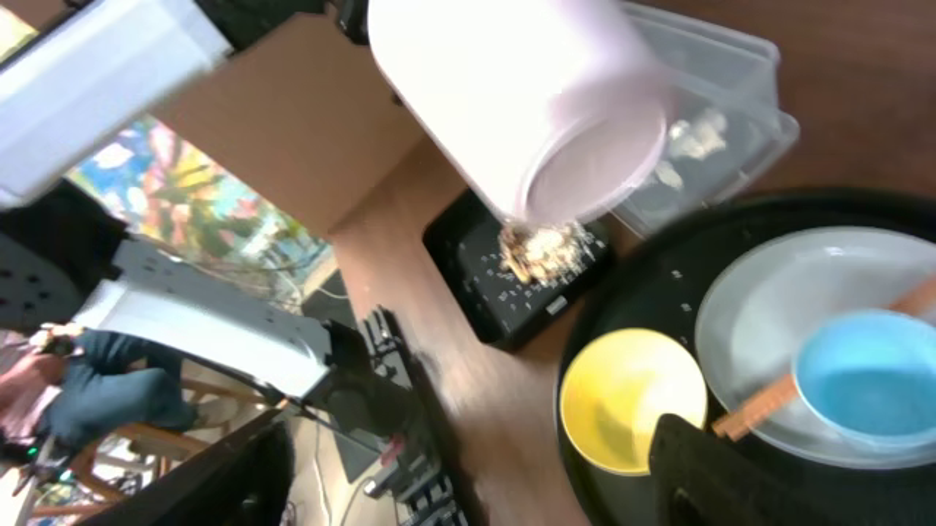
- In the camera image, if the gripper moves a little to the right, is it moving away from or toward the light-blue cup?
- Toward.
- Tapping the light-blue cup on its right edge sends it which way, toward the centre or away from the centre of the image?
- Toward the centre.
